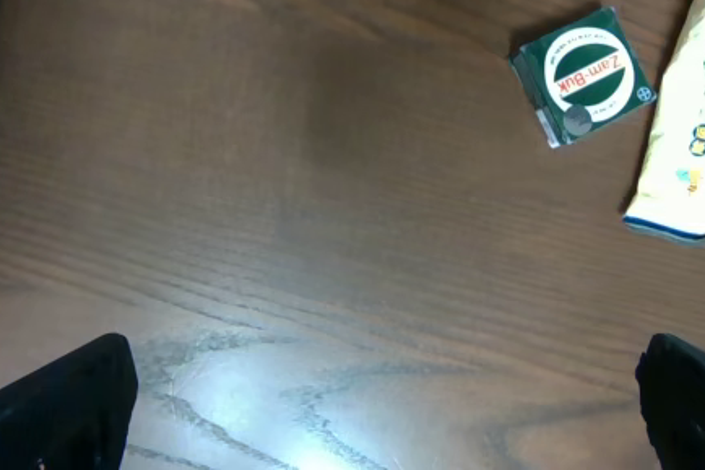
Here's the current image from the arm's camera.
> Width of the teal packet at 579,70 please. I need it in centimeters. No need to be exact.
approximately 7 cm
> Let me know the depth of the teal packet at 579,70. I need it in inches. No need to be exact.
approximately 12 in
